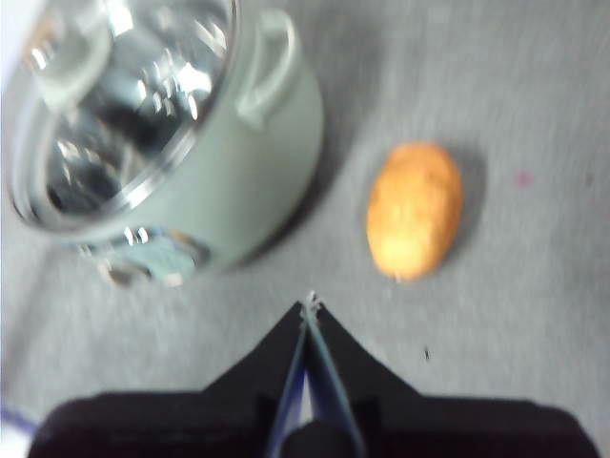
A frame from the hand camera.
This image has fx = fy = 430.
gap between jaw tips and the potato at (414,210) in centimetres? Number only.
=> 14.6
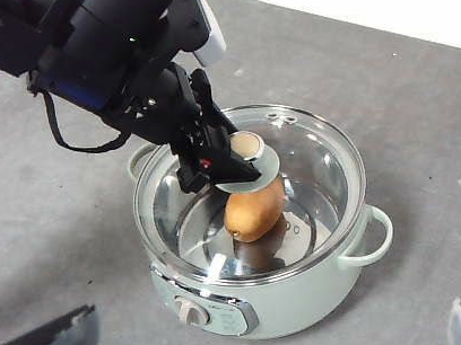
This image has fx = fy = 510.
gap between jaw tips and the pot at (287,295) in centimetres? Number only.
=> 34.9
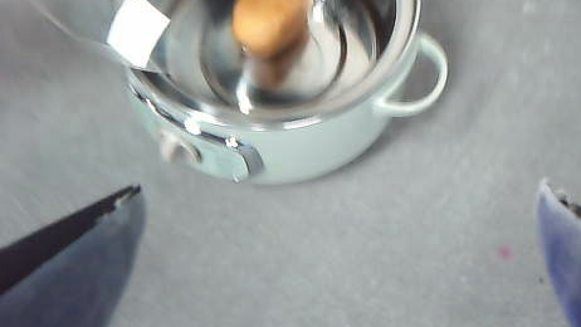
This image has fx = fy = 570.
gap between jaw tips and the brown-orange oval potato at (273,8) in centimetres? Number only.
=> 34.8
